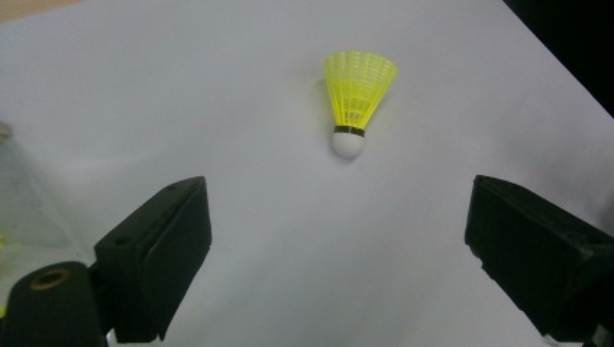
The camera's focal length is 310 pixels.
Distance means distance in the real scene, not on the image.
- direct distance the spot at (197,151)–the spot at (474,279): 26.1 cm
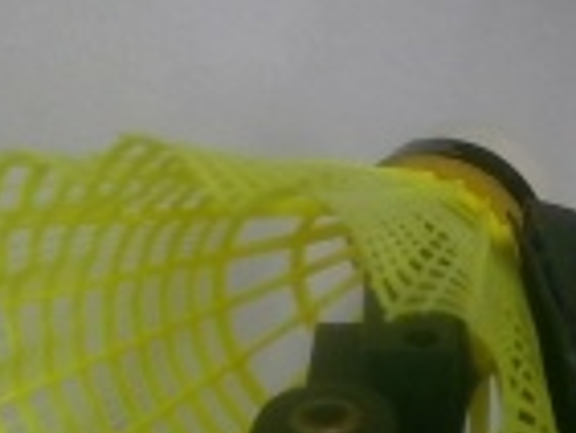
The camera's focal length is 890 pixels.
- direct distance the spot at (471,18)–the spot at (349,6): 3.1 cm
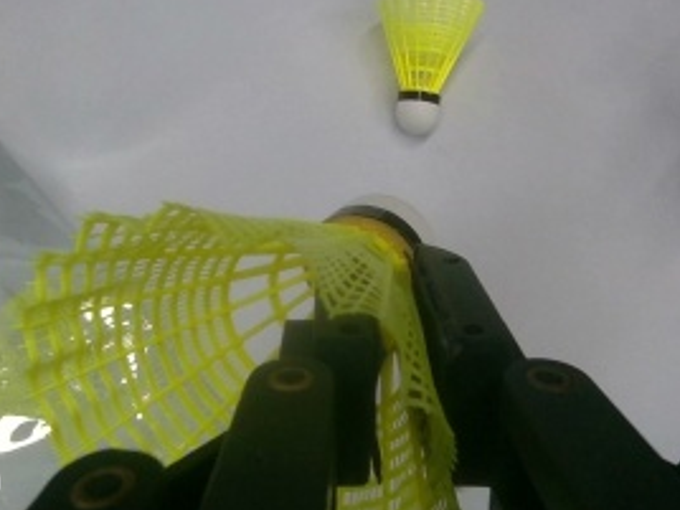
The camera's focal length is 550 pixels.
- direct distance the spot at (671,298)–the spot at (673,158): 10.4 cm
